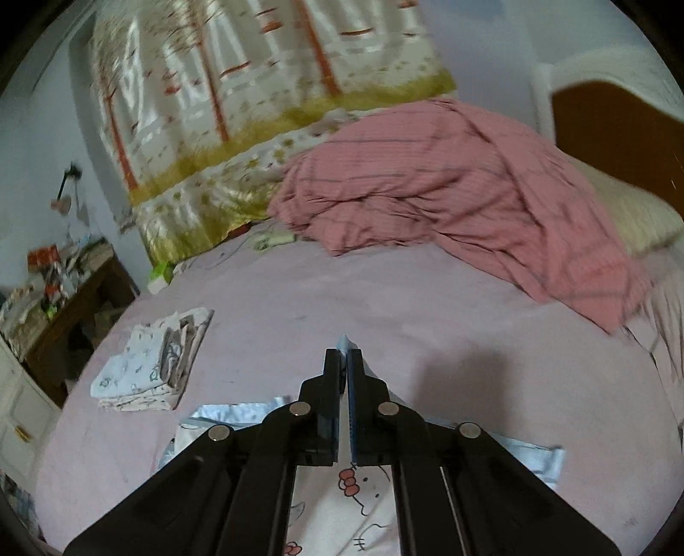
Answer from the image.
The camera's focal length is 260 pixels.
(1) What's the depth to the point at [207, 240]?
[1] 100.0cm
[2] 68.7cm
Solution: 1
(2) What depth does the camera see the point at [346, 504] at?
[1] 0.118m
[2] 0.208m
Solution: 2
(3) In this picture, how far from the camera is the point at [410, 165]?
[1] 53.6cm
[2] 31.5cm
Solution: 1
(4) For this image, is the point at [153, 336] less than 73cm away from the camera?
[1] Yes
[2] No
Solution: 1
